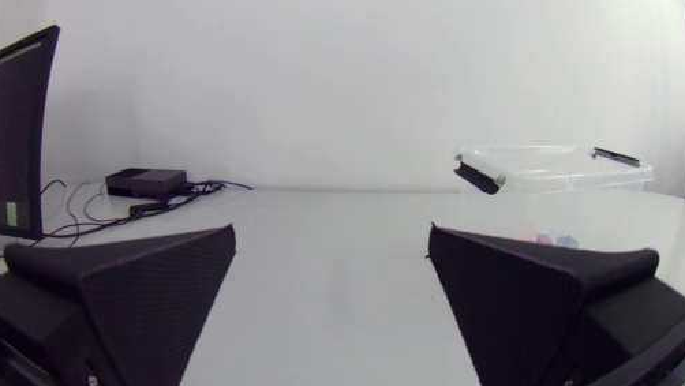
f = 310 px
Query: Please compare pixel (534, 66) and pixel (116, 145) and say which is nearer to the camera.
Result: Pixel (534, 66).
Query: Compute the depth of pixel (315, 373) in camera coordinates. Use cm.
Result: 26.7 centimetres.
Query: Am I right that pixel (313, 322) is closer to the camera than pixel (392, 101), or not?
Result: Yes.
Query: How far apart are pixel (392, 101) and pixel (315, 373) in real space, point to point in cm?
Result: 64.4 centimetres.
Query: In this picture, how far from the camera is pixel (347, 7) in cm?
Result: 67.3 centimetres.
